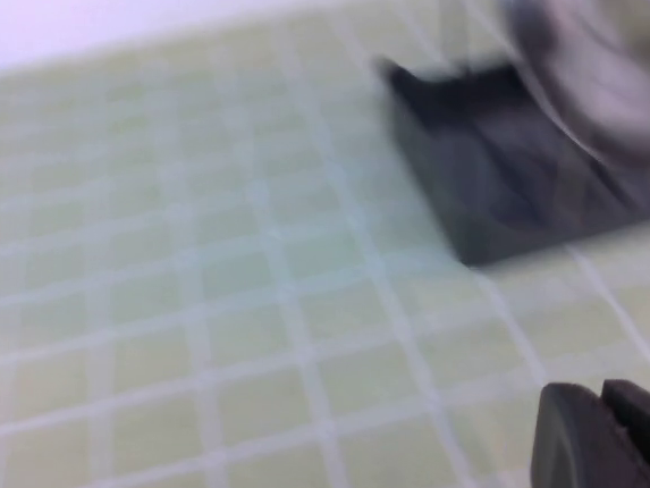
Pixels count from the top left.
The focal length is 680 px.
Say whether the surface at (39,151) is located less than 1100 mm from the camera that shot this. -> Yes.
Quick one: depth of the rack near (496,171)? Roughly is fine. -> About 409 mm.
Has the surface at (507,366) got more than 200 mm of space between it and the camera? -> Yes.
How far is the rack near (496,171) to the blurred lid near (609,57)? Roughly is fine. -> About 92 mm.
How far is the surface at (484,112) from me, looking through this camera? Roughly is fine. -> About 450 mm.
